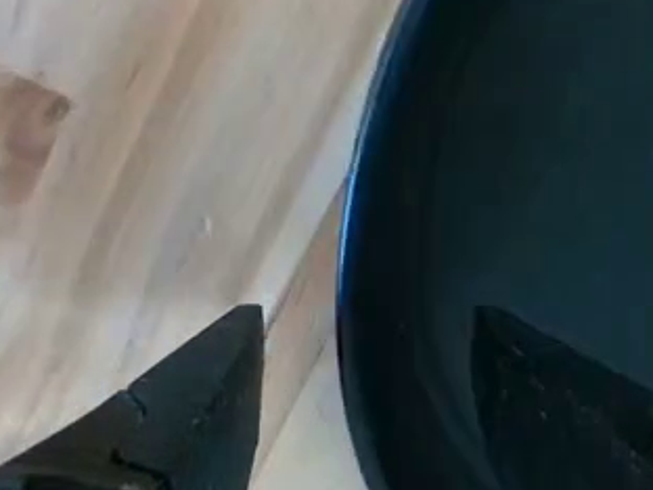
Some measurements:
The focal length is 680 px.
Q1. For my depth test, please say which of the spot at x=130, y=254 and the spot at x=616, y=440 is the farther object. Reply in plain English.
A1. The spot at x=130, y=254 is further away.

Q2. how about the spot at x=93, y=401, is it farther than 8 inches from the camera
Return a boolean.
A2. False

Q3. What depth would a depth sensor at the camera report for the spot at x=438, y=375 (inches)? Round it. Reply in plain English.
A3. It's roughly 5 inches from the lens.

